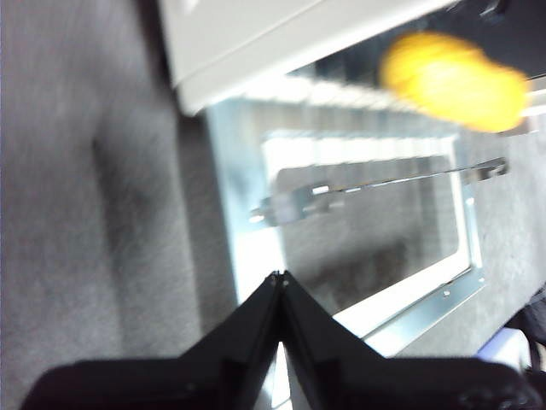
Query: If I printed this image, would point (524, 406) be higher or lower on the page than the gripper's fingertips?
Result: Lower.
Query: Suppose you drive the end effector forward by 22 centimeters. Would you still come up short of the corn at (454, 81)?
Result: No.
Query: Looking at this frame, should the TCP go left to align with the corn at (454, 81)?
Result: No.
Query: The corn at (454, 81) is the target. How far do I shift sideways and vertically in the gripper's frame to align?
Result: Right 10.8 centimeters, then up 5.8 centimeters.
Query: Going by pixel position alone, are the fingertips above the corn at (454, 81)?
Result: No.
